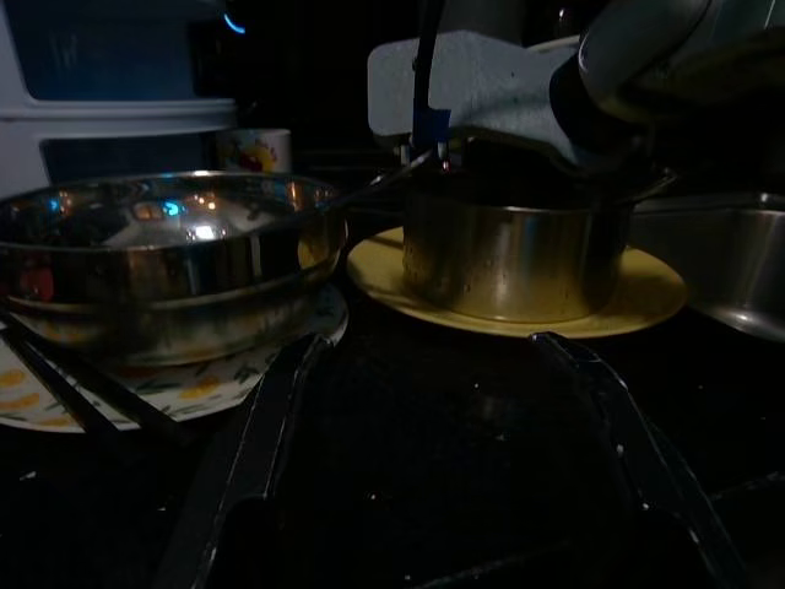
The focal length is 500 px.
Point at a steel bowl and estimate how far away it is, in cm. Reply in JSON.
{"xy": [486, 258], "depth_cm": 27.6}
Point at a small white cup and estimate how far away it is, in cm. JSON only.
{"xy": [247, 150], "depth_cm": 51.9}
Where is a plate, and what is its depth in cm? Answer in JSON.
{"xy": [189, 392], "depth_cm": 23.0}
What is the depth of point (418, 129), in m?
0.231
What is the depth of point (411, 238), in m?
0.312
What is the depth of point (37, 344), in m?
0.241
